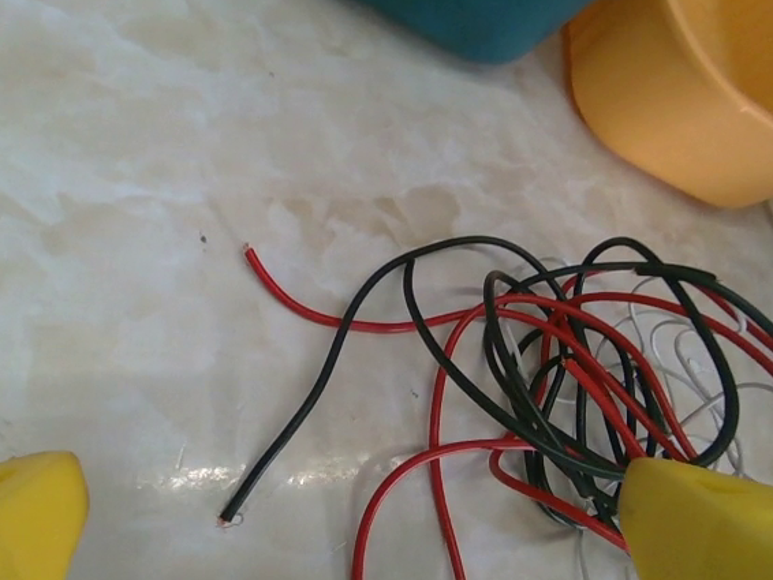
Query: If the robot grabbed at the view's centre and missed the orange bin seen at [683, 60], which way should the next attempt move, right or left?
a) right
b) left
Result: a) right
Query: Splitting the image down the middle, would the right piece hold less or more of the orange bin seen at [683, 60] than the left piece?
a) less
b) more
Result: b) more
